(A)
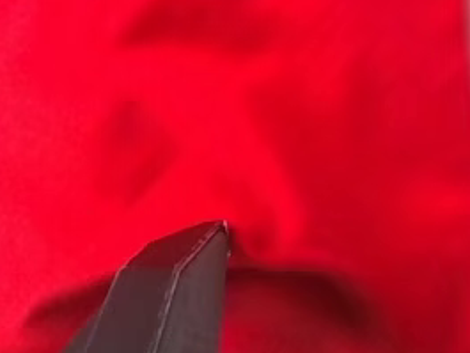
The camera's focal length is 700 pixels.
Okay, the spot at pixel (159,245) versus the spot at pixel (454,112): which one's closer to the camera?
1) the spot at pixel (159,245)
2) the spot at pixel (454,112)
1)
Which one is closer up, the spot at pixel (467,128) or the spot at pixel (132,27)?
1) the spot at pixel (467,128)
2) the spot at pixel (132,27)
1)
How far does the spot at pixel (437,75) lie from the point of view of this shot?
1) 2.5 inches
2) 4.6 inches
2)
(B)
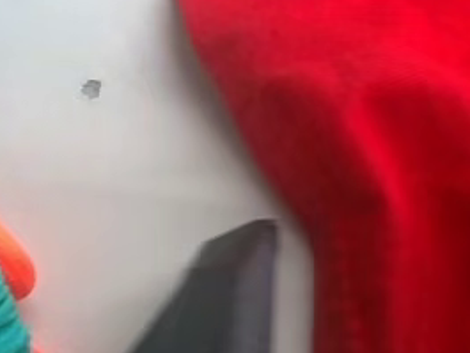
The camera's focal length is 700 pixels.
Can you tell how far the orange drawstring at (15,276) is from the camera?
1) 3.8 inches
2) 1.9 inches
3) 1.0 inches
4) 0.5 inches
1)
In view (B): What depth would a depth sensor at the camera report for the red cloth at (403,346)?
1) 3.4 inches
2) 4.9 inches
1)
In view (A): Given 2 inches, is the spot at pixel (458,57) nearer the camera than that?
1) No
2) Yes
1)
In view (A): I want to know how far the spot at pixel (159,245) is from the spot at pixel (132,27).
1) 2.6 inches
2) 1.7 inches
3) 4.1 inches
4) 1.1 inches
1)
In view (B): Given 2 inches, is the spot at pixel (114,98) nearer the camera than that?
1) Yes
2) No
2)
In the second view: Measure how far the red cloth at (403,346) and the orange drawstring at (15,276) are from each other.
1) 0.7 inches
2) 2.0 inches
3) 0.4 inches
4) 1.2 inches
2)
